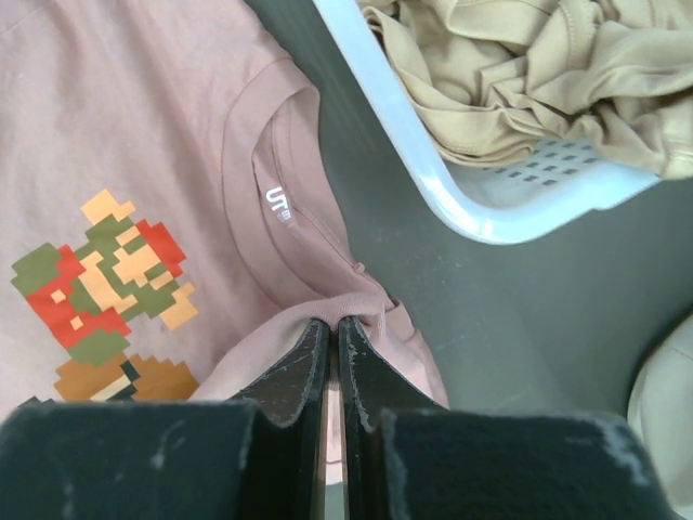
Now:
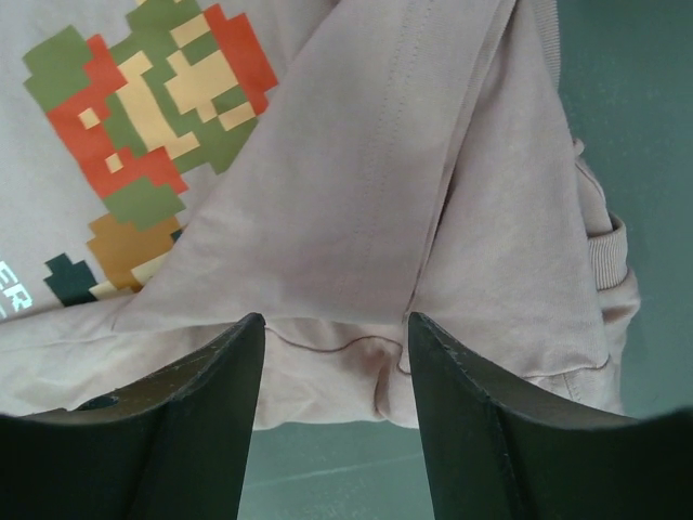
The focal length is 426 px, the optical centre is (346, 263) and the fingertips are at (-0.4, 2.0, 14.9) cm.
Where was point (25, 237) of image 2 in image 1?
[1, 390]
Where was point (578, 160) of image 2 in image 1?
[363, 273]
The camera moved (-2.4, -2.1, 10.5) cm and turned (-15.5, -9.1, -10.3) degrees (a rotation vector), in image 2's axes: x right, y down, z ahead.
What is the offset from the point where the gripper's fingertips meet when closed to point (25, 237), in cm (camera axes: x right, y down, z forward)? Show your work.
Same point in image 1: (1, 390)
Lens distortion: small
With the camera's turn undone = (1, 390) rotated by (15.5, 9.1, 10.3) degrees = (102, 215)
Parallax in x = 102 − 25 = 77 px
Pixels from centre = 102 − 346 = -244 px
Depth = (focal length × move right − pixels from centre × move ahead) / parallax = (426 × (-2.4) − (-244) × 10.5) / 77 = (-1022.4 − (-2562)) / 77 = 1539.6 / 77 = 20.0 cm
Right of the camera ≈ -15.3 cm
Down from the camera ≈ -1.2 cm
From the fingertips = (right, down, depth) − fingertips = (-15.3, -1.2, 20.0) − (-0.4, 2.0, 14.9) = (-14.9, -3.2, 5.1) cm
If I closed now, would that point be between the fingertips? no
